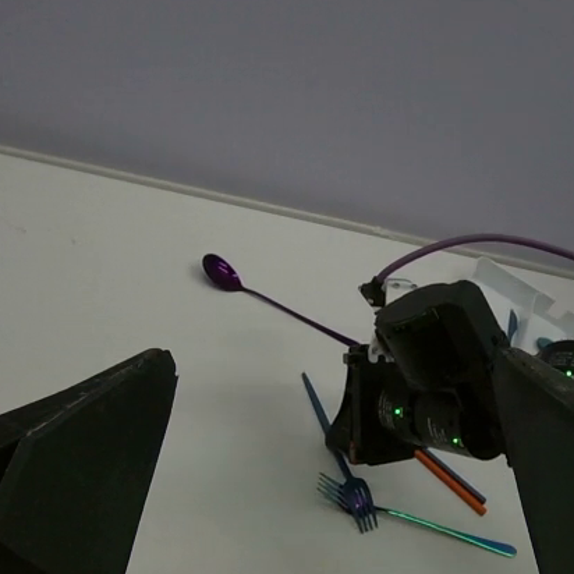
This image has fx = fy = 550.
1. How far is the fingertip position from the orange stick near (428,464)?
43.8 cm
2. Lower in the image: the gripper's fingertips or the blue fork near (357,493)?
the blue fork near (357,493)
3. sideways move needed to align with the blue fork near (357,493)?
right: 0.9 cm
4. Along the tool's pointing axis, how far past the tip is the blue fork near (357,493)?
8.6 cm
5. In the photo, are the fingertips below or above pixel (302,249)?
below
